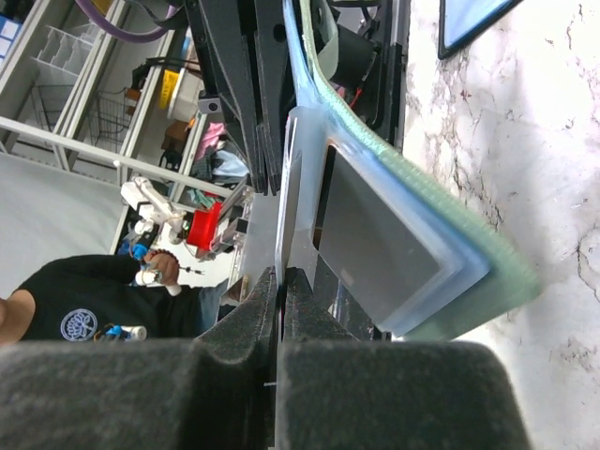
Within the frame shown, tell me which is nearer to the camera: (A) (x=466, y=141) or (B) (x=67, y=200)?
(A) (x=466, y=141)

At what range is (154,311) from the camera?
1079mm

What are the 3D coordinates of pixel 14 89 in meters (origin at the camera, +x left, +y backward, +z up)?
(1.550, -1.951, 0.743)

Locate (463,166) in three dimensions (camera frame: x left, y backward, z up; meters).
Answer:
(-0.121, -0.277, 0.046)

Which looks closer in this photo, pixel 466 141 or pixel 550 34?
pixel 550 34

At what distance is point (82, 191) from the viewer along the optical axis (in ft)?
7.79

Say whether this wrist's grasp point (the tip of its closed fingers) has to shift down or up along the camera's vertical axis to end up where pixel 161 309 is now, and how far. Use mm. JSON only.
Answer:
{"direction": "down", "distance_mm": 227}

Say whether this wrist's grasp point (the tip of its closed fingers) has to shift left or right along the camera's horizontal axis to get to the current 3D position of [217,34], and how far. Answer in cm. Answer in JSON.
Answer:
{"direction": "left", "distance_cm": 3.8}

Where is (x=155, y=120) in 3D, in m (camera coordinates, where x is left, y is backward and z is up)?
(0.936, -2.312, 0.679)

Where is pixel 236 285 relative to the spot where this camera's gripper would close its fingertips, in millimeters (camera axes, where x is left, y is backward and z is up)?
(127, -589, -96)

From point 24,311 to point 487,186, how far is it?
1162 millimetres

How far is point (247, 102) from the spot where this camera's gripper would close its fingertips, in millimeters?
96

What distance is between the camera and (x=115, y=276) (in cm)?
118.6

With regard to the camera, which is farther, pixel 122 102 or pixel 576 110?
pixel 122 102

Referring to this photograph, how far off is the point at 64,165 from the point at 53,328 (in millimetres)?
1450

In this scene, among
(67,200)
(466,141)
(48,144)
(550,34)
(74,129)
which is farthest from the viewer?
(67,200)

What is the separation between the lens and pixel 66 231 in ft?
7.59

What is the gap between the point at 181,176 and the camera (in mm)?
2048

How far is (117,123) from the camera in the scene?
219.3 cm

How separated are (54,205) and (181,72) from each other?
3.804 ft

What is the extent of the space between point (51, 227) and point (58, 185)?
10.75 inches

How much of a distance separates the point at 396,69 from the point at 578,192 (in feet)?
0.89

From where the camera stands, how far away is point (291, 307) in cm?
10.0

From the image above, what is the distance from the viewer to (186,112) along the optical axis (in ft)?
7.40

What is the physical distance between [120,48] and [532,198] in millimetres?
2620

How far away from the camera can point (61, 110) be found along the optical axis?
2085 mm

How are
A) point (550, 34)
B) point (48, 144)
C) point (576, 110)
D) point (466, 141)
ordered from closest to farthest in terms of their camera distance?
point (576, 110)
point (550, 34)
point (466, 141)
point (48, 144)
